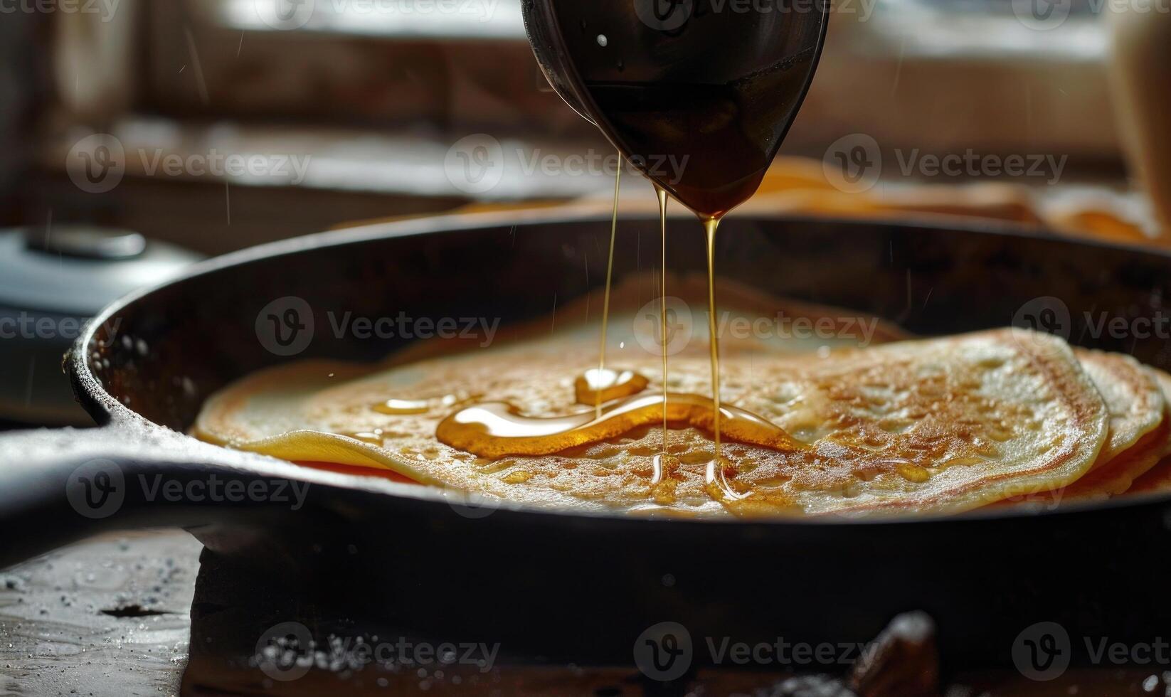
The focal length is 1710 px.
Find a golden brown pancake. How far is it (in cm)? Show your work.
Location: (813, 396)
Endpoints: (201, 417), (1101, 424)
Size in pixels = sqrt((1101 - 201)**2 + (424 - 417)**2) = 900 px
Actual size ~ 19.5 cm
Distance = focal length * actual size / size in pixels = 1710 * 19.5 / 900 = 37.0 cm
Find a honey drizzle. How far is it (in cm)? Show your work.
Location: (587, 428)
Endpoints: (436, 431), (804, 445)
Size in pixels = sqrt((804 - 436)**2 + (445 - 431)**2) = 368 px
Actual size ~ 7.8 cm
Distance = focal length * actual size / size in pixels = 1710 * 7.8 / 368 = 36.2 cm
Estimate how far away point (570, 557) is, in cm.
26.8
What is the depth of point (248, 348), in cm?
41.7
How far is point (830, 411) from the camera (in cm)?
37.1
